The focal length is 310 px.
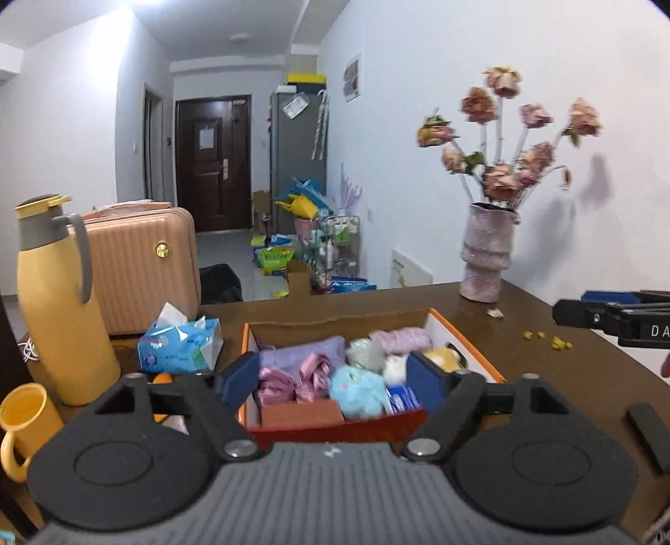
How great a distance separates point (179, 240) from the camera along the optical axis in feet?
1.647

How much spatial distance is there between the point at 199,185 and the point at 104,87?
2521mm

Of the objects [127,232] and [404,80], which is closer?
[127,232]

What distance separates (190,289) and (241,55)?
4.378m

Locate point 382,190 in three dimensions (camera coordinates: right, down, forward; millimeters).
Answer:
(287, -533, 1801)

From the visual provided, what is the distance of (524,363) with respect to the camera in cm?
48.4

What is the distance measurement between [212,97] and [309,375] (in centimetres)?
475.4

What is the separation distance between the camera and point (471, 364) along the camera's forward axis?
1.354 ft

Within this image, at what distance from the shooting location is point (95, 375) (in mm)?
355

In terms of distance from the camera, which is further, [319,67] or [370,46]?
[319,67]

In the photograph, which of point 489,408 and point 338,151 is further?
point 338,151

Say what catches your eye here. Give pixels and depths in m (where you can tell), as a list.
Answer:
- beige-pink ribbed suitcase [142,263]: 0.483 m
- dark brown wooden desk [565,377]: 0.432 m
- shiny pink satin bow [278,385]: 0.390 m
- orange-edged cardboard box [465,352]: 0.431 m
- lilac knitted cloth [302,352]
- yellow mug [25,419]

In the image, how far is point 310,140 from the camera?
2.863 m

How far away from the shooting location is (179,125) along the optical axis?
12.517 ft

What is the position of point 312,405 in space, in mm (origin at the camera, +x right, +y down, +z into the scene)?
(-28, 155, 366)

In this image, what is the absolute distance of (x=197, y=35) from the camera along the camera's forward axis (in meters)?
2.545

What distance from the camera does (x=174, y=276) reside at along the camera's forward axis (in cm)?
51.3

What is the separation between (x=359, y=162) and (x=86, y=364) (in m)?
2.103
